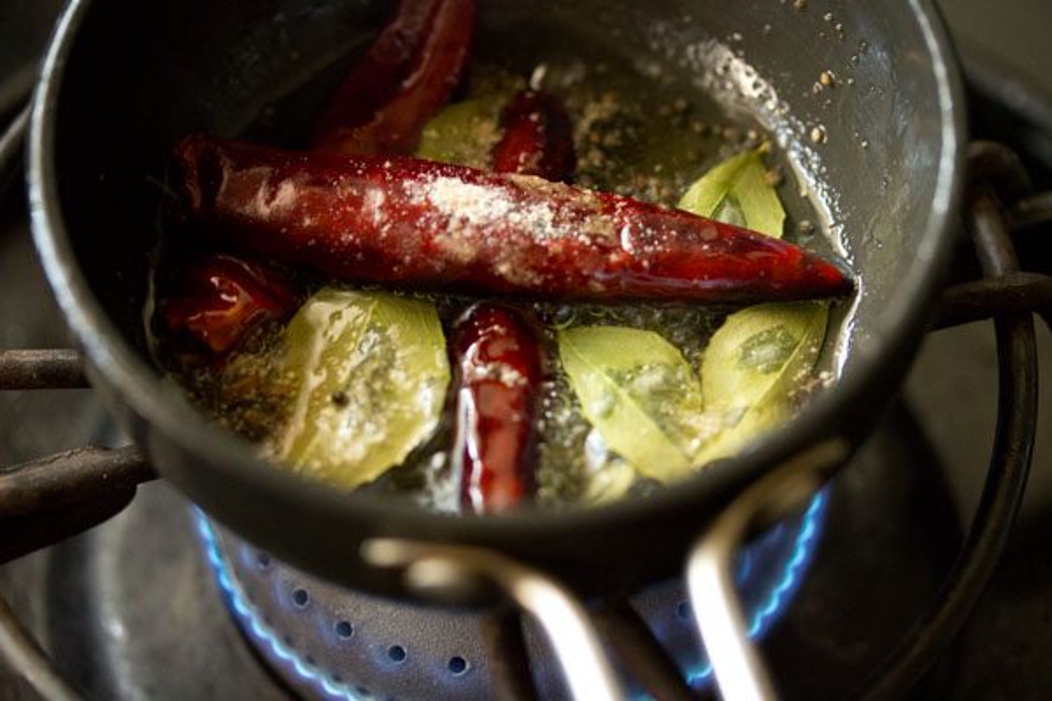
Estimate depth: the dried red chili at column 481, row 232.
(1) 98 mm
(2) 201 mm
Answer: (2) 201 mm
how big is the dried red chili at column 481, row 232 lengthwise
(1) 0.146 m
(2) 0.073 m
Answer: (2) 0.073 m
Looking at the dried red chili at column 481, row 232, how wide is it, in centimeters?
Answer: 1.3 cm
